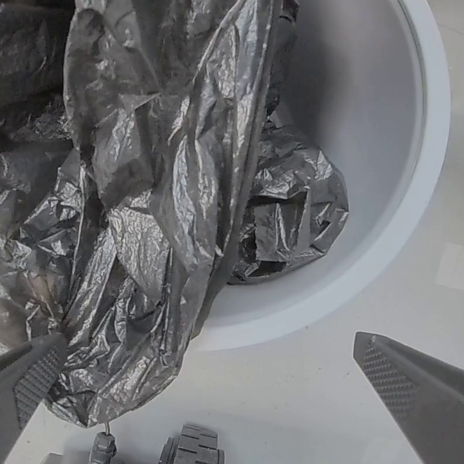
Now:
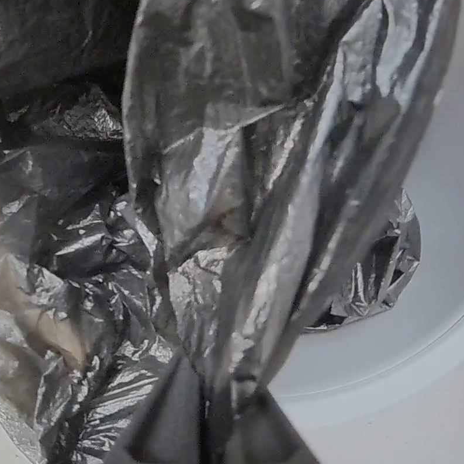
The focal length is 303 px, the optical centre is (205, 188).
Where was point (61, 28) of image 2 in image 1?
[29, 59]
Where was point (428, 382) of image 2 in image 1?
[397, 333]
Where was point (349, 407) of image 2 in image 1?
[325, 360]
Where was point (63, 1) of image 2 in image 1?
[29, 39]
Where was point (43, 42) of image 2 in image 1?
[17, 71]
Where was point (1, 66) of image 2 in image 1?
out of view
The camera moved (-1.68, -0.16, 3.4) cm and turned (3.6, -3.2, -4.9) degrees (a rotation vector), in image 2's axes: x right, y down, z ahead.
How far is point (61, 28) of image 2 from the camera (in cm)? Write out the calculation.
In image 1: (29, 59)
Lens distortion: too large to triangulate
Depth by eye ≈ 8.9 cm
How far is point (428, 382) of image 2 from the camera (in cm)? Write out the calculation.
In image 1: (397, 333)
Lens distortion: too large to triangulate
Depth by eye ≈ 28.6 cm
